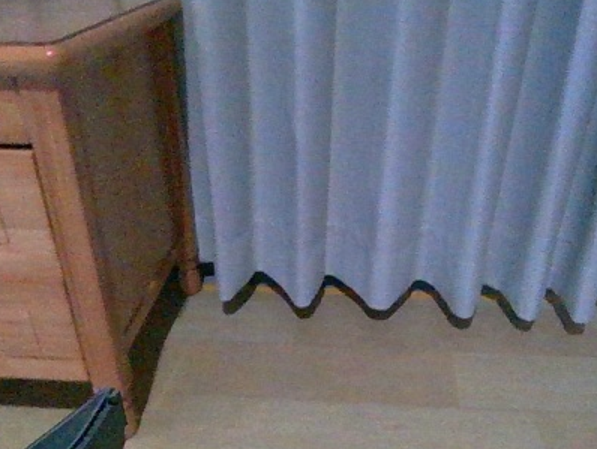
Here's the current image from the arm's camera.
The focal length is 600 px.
Say the depth of the nightstand @ [60, 77]. Use millimeters. No need to be exact. Format: JSON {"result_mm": 550}
I want to know how far pixel [371, 32] is from the camera. Use millimeters. No need to be exact. Format: JSON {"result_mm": 797}
Which is closer to where the photo was taken from, pixel [68, 159] or pixel [182, 57]? Format: JSON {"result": "pixel [68, 159]"}
Is pixel [146, 418] in excess of 1000mm from the lens? Format: JSON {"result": false}
Work out how far the nightstand @ [60, 77] is from pixel [321, 268]. Use millimeters. No need to be exact. Format: JSON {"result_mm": 504}
